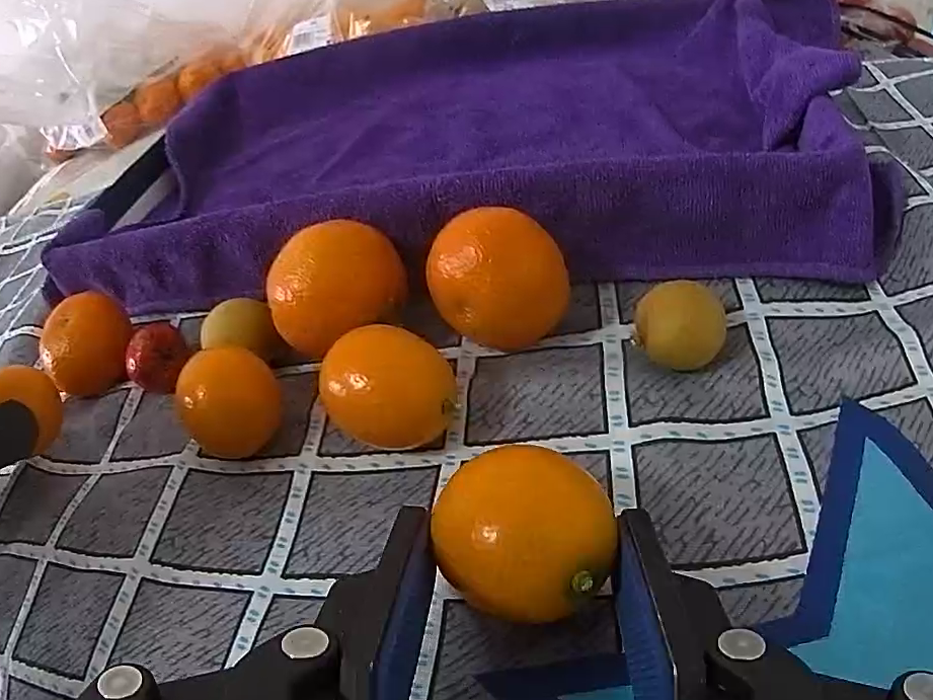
If you sort the small yellow fruit near (677,320) and the small red fruit near (154,357) by x ascending, which is at index 0, the small red fruit near (154,357) or the small yellow fruit near (677,320)?
A. the small yellow fruit
B. the small red fruit
-> B.
Which vertical edge of the frame is not the closest one to the small red fruit near (154,357), right or left?
A. right
B. left
-> A.
If a spotlight crossed the photo starting at the right edge, would it light the small yellow fruit near (677,320) after or before lighting the centre?
A. after
B. before
-> B.
